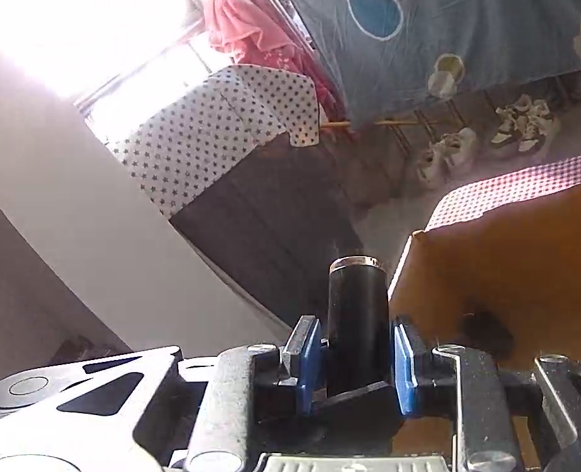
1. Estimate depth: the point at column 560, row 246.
approximately 33 centimeters
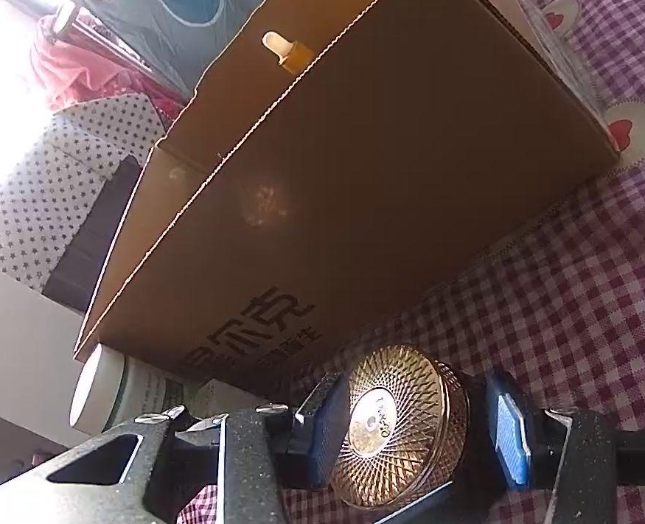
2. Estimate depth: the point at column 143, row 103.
approximately 145 centimeters
